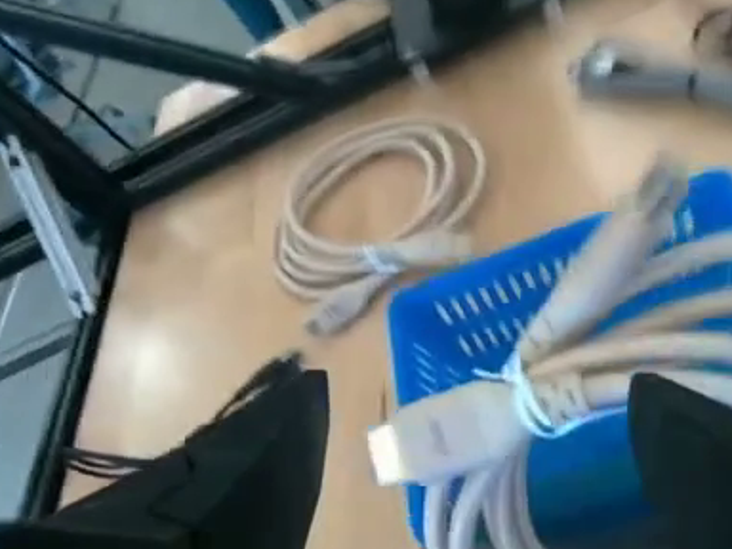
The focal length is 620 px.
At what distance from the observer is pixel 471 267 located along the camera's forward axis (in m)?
0.265

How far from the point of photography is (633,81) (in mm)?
360

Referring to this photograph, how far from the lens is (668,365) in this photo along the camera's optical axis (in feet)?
0.472

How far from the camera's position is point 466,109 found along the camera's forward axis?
439mm

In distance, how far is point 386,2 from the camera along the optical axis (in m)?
0.579

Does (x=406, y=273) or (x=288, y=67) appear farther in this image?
(x=288, y=67)

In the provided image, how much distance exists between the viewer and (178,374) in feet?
1.381

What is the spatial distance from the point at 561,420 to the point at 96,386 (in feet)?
1.315

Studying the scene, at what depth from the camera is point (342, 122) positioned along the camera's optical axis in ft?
1.660

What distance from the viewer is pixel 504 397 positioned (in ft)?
0.484

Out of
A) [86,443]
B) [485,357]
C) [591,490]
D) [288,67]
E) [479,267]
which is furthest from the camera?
[288,67]

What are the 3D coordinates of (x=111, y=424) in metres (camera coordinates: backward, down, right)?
(-0.425, 0.099, -0.167)

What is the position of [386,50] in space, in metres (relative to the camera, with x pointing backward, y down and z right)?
(-0.496, -0.177, 0.017)

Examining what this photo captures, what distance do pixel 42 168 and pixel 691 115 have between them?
48.9 cm

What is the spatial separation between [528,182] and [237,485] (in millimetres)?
327

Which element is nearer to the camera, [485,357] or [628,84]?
[485,357]

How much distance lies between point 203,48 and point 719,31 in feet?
1.190
